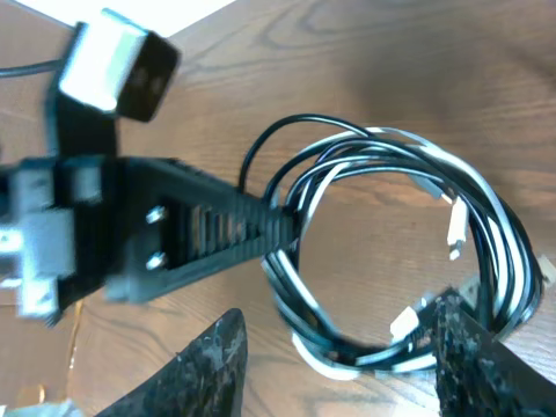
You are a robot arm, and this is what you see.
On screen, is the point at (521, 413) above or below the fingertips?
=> In the image, the point at (521, 413) is below the fingertips.
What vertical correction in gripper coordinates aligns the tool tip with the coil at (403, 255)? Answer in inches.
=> It's 4.7 inches down in the gripper's frame.
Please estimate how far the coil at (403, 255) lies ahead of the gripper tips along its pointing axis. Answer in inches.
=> Estimated 9.2 inches.
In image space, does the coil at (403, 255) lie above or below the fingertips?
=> The coil at (403, 255) appears above the fingertips in the picture.
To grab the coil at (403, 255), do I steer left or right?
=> I'm going with right.
